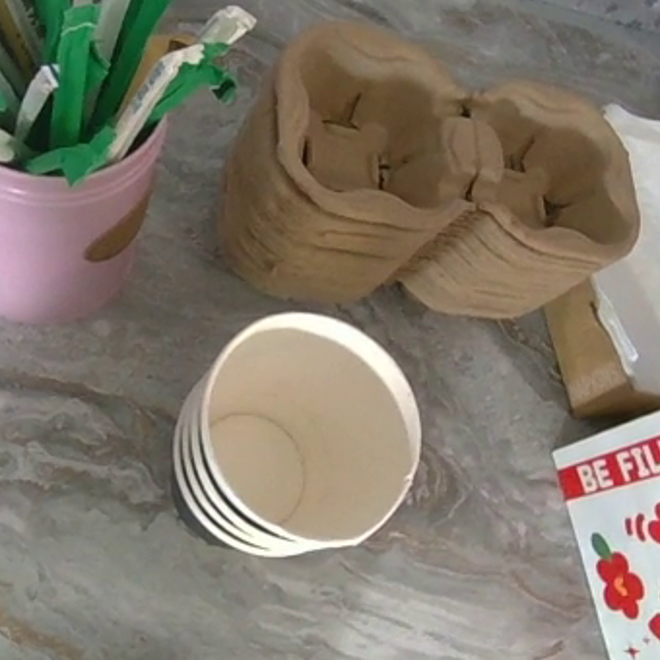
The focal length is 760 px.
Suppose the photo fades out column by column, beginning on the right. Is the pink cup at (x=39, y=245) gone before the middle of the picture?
No
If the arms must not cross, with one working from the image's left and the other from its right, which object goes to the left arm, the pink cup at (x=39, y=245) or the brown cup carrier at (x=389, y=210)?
The pink cup
